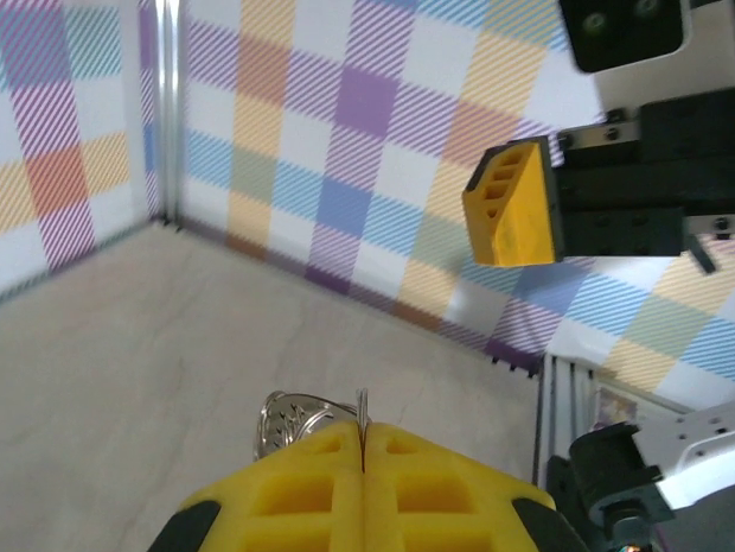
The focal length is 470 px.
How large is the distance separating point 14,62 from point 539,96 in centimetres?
64.9

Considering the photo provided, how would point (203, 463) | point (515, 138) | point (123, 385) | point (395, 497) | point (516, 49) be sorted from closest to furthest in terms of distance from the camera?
point (395, 497)
point (203, 463)
point (123, 385)
point (516, 49)
point (515, 138)

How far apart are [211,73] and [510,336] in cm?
66.0

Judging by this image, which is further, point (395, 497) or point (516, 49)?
point (516, 49)

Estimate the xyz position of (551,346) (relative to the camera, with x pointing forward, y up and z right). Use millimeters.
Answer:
(773, -116, 305)

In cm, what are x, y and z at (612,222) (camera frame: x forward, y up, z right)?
(21.7, 2.5, 11.4)

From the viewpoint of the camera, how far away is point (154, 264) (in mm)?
745

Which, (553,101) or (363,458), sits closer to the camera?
(363,458)

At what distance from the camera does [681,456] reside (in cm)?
40.4

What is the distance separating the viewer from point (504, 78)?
0.614 m

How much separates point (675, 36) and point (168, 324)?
631 mm

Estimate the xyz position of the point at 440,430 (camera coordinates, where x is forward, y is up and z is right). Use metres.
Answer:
(0.598, -0.197, 0.093)

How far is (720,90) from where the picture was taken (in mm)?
179

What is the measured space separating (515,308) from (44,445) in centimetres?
65.5

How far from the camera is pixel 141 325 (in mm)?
629

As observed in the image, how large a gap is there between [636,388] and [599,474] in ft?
1.258

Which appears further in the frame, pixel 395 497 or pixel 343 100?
pixel 343 100

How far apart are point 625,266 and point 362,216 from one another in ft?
1.331

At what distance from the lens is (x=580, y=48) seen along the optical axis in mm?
198

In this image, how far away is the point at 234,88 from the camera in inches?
29.58

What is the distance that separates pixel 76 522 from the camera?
1.361 feet

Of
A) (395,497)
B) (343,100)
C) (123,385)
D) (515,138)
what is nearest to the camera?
(395,497)

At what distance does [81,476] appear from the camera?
448 millimetres
